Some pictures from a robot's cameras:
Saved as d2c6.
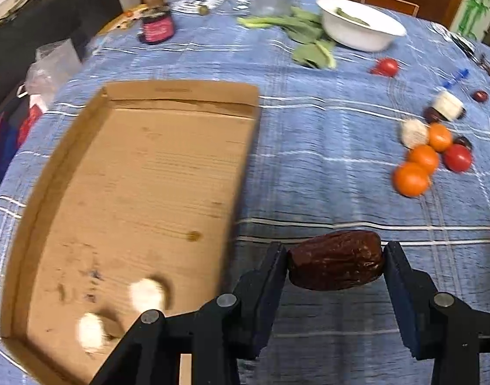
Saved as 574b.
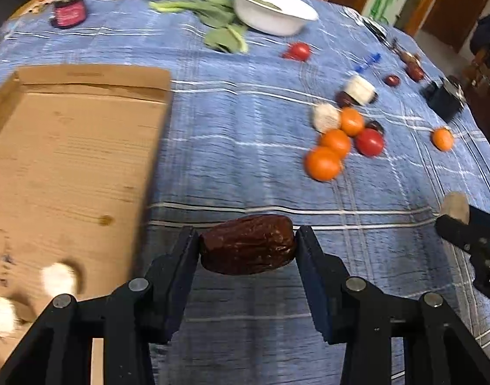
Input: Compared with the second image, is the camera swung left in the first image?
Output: Yes.
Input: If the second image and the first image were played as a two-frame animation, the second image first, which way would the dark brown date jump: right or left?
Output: Right.
